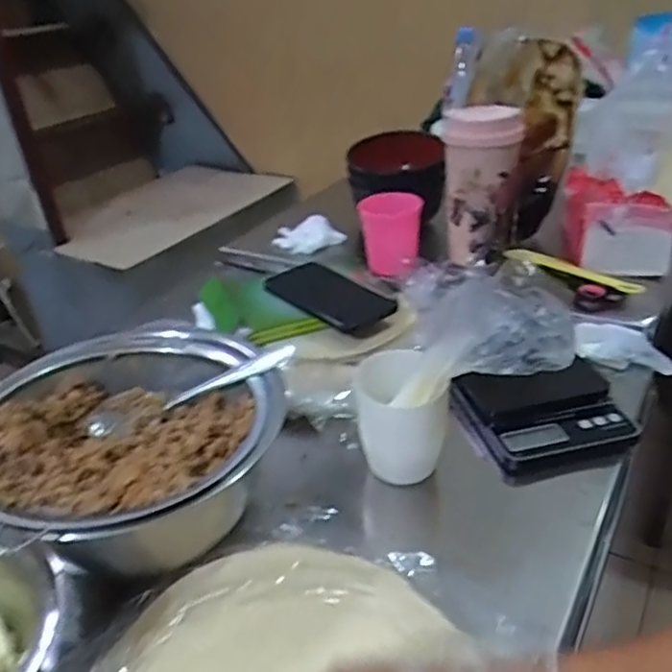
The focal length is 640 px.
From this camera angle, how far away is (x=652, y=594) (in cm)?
121.5

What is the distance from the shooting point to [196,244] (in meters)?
1.708

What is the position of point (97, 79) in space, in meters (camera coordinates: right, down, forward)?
(-0.822, -0.884, 2.215)

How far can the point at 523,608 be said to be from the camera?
0.436 m

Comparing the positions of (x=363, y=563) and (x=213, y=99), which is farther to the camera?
(x=213, y=99)

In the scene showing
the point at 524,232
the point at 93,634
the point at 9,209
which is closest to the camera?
the point at 93,634

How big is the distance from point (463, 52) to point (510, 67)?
0.736 feet

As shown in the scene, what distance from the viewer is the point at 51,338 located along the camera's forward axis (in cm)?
187.3

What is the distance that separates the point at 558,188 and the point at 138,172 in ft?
4.805

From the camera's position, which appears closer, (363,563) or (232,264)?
(363,563)

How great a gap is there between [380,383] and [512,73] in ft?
1.728

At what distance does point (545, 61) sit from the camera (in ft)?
2.408

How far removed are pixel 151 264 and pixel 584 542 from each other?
130.3cm

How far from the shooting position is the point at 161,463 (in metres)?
0.421

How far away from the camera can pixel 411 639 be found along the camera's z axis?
0.390 metres

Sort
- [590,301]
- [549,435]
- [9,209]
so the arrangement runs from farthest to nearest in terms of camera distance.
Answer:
[9,209] → [590,301] → [549,435]

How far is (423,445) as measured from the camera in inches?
19.93

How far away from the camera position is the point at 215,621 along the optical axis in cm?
41.4

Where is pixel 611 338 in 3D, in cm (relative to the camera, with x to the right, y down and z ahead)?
(28.6, 0.2, 66.8)

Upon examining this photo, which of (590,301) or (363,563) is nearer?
(363,563)

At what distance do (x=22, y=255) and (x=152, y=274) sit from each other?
42.6 centimetres

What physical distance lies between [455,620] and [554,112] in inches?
24.40

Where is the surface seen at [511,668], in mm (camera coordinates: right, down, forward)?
(79, 149, 288)
